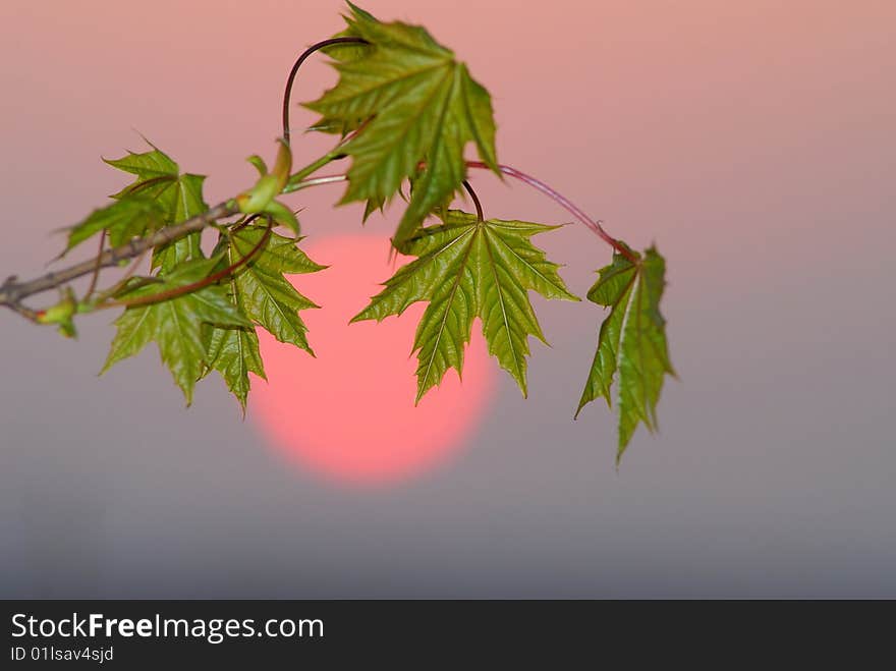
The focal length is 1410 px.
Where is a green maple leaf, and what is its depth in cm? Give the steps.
Position in the image: (470, 291)
Endpoints: (352, 320), (556, 226)
Span in pixels = √((556 - 352)² + (320 - 226)²) = 225 px
True span ≈ 7.5 cm
Distance from the camera = focal length × true span / span in pixels = 1410 × 7.5 / 225 = 47.0 cm
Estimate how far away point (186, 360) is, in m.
0.379
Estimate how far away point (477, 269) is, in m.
0.478
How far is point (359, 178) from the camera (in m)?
0.333
